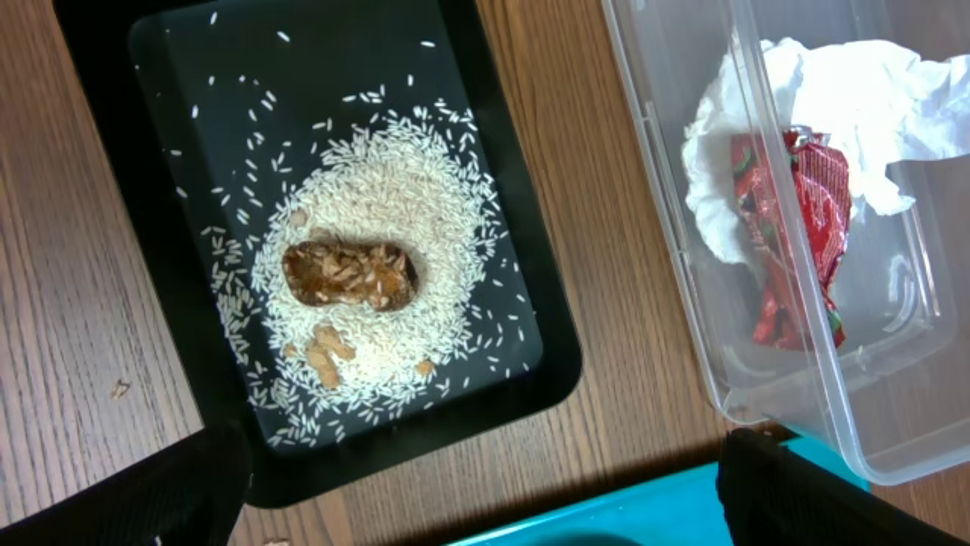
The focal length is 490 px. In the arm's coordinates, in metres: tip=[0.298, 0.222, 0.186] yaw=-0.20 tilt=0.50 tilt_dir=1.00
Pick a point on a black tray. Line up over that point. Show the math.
Black tray: at (508, 378)
Going straight down, the gripper lands at: (418, 335)
Offset right in the image ~ 0.054 m
Offset up in the image ~ -0.027 m
Image right, in the arm's axes = (cos(yaw), sin(yaw)) = (cos(-0.20), sin(-0.20)) = (0.980, -0.199)
Image up, in the arm's axes = (-sin(yaw), cos(yaw)) = (0.199, 0.980)
Move = offset right * image right + offset up * image up = 0.054 * (0.980, -0.199) + (-0.027) * (0.199, 0.980) = (0.048, -0.037) m
New position = tip + move = (0.298, 0.222) + (0.048, -0.037) = (0.346, 0.185) m
Distance to move = sqrt(0.048**2 + (-0.037)**2) = 0.061 m
Lined up already (within 0.02 m)? 0.061 >= 0.02, so no
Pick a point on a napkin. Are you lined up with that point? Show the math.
Napkin: at (849, 76)
Going straight down, the gripper lands at: (418, 335)
Offset right in the image ~ 0.255 m
Offset up in the image ~ 0.157 m
Image right, in the arm's axes = (cos(yaw), sin(yaw)) = (cos(-0.20), sin(-0.20)) = (0.980, -0.199)
Image up, in the arm's axes = (-sin(yaw), cos(yaw)) = (0.199, 0.980)
Move = offset right * image right + offset up * image up = 0.255 * (0.980, -0.199) + 0.157 * (0.199, 0.980) = (0.281, 0.103) m
New position = tip + move = (0.298, 0.222) + (0.281, 0.103) = (0.579, 0.325) m
Distance to move = sqrt(0.281**2 + 0.103**2) = 0.299 m
Lined up (within 0.02 m)? 0.299 >= 0.02, so no
